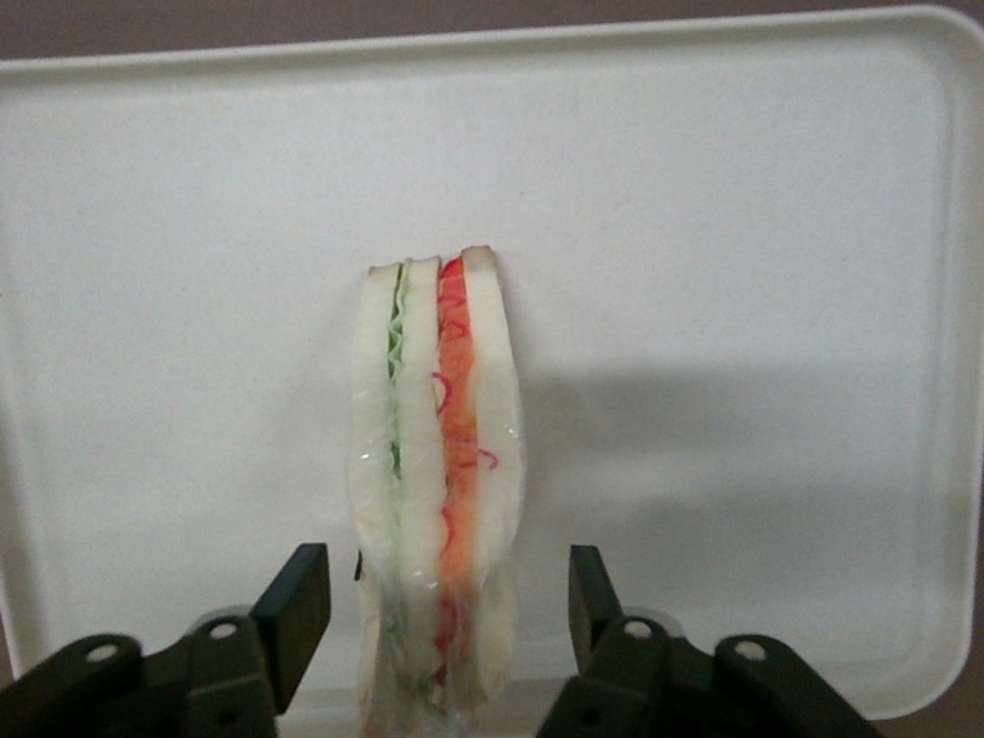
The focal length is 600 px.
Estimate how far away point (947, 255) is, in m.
0.22
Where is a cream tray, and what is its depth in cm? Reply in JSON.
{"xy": [738, 306], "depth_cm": 22.3}
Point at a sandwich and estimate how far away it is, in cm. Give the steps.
Location: (438, 477)
Edges: (349, 491), (525, 491)
Span in pixels = 525 - 349 = 176 px
Actual span ~ 4.6 cm
Distance = focal length * actual span / span in pixels = 600 * 4.6 / 176 = 15.7 cm
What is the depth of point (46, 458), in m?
0.23
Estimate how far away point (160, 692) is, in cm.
10.2
